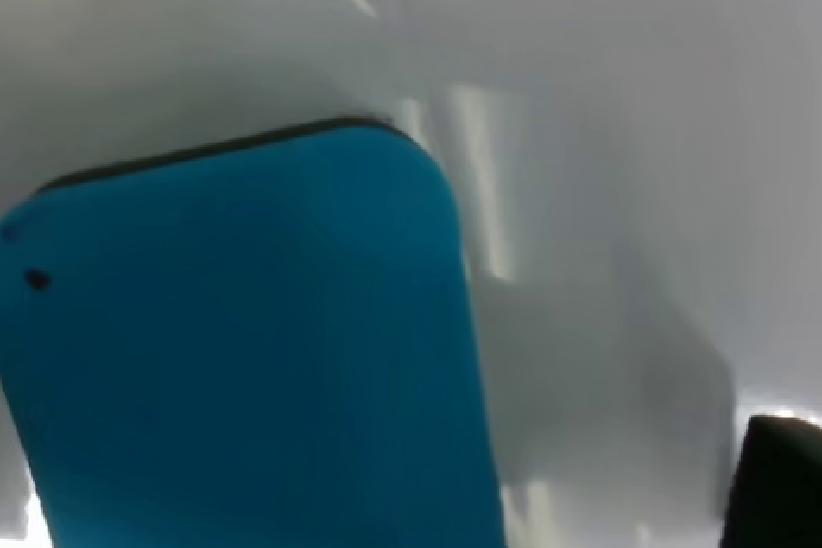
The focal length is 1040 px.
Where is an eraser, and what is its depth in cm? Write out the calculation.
Pixel: (240, 405)
Edge pixels: (30, 464), (482, 392)
Size in the image = √((482 - 30)² + (464 - 392)²) = 458 px
Actual size ≈ 4.9 cm
Depth = focal length × actual size / size in the image = 1040 × 4.9 / 458 = 11.1 cm
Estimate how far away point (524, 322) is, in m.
0.13
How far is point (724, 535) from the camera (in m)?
0.12
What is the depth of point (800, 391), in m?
0.13
